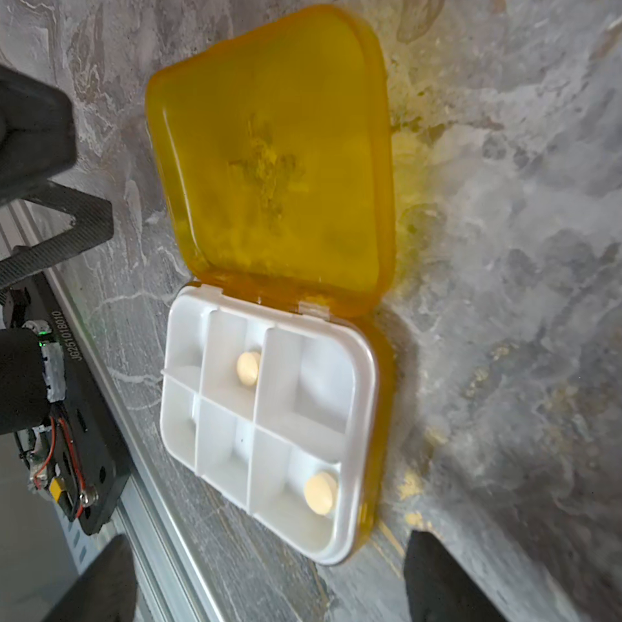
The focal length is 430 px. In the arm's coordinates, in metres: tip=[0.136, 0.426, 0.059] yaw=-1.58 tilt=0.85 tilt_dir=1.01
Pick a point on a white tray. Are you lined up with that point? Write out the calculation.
White tray: pixel (259, 437)
Going straight down, the gripper lands at: (361, 506)
Gap right in the picture ≈ -0.033 m
Gap up in the picture ≈ 0.013 m
Picture right, in the arm's axes = (cos(yaw), sin(yaw)) = (cos(-1.58), sin(-1.58)) = (-0.009, -1.000)
Picture up, in the arm's axes = (-sin(yaw), cos(yaw)) = (1.000, -0.009)
Move = gap right * picture right + gap up * picture up = -0.033 * (-0.009, -1.000) + 0.013 * (1.000, -0.009) = (0.013, 0.033) m
Target = tip + move = (0.136, 0.426) + (0.013, 0.033) = (0.149, 0.459) m
Distance to move = sqrt(0.013^2 + 0.033^2) = 0.035 m
Lined up (within 0.02 m)? 0.035 >= 0.02, so no
